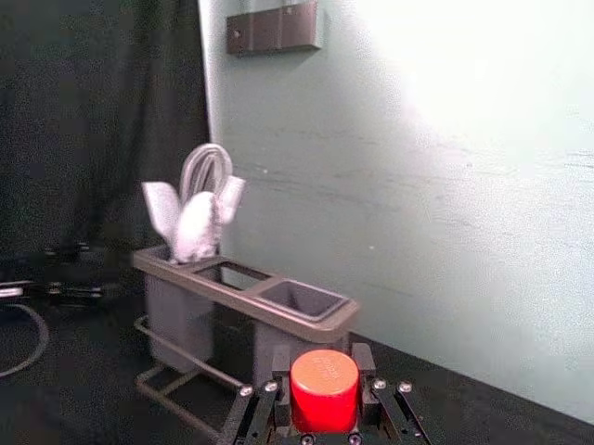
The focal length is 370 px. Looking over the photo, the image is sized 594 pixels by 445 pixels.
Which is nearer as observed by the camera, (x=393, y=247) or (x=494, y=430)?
(x=494, y=430)

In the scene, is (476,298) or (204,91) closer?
(476,298)

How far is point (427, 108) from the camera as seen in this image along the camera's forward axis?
71.8cm

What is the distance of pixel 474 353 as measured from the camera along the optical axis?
75.4cm

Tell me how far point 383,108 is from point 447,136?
0.145 metres

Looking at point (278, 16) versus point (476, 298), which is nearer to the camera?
point (476, 298)

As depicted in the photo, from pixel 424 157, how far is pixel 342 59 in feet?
0.919

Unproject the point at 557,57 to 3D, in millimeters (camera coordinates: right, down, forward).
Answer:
(426, -271, 591)

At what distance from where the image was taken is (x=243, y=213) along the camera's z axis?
3.446 ft

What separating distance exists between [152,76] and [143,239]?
1.418ft

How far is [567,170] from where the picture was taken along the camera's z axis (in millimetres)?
611

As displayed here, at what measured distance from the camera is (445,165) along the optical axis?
71.8cm

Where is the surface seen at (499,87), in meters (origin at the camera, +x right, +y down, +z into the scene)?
(0.361, -0.242, 0.644)

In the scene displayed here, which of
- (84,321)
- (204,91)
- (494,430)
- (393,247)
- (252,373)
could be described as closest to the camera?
(494,430)

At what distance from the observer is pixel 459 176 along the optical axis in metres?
0.708

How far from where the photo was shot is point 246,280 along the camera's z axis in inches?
43.07

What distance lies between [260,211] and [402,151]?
424 mm

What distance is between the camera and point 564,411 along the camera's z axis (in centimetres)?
68.2

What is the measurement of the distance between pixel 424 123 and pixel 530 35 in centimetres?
21.5

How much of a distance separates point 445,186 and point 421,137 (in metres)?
0.109

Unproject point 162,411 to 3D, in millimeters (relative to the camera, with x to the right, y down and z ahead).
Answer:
(-141, 199, 383)

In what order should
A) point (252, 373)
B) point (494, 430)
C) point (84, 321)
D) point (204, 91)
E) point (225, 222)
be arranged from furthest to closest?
point (204, 91)
point (84, 321)
point (252, 373)
point (494, 430)
point (225, 222)

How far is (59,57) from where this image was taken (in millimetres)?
767
